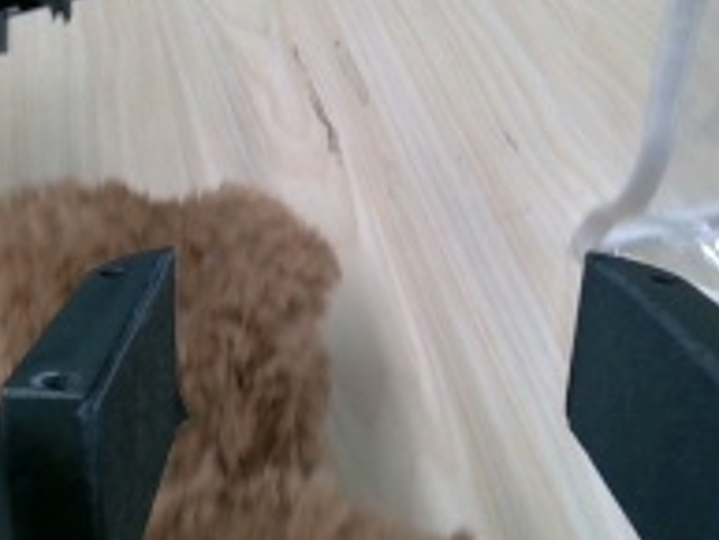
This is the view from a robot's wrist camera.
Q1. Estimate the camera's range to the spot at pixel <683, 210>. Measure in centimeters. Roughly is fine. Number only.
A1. 36

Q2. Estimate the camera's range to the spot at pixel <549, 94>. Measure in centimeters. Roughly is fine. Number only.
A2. 41

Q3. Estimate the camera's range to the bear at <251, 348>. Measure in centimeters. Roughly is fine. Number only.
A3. 22

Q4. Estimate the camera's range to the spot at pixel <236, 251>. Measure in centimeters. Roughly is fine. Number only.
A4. 25

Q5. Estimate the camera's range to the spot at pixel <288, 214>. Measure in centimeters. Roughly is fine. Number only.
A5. 27

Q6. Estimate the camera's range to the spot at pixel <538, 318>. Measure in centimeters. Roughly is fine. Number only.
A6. 34

